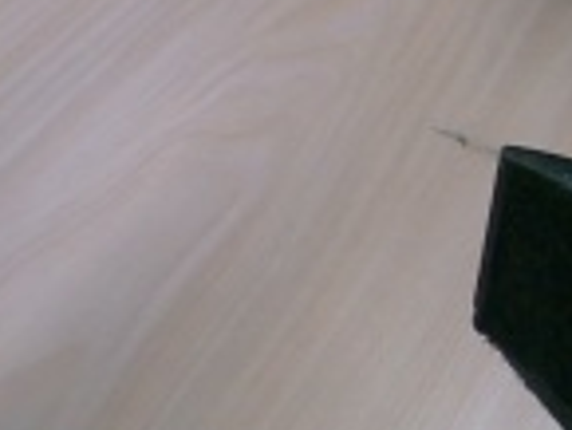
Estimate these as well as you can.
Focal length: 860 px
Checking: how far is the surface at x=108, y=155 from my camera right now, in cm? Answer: 25.9
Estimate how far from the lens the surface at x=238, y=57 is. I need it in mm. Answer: 290
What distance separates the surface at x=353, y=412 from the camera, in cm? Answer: 24.3
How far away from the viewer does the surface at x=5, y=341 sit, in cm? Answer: 22.4
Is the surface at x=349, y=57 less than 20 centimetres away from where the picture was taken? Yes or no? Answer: No
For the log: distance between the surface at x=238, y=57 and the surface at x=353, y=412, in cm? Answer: 12.0
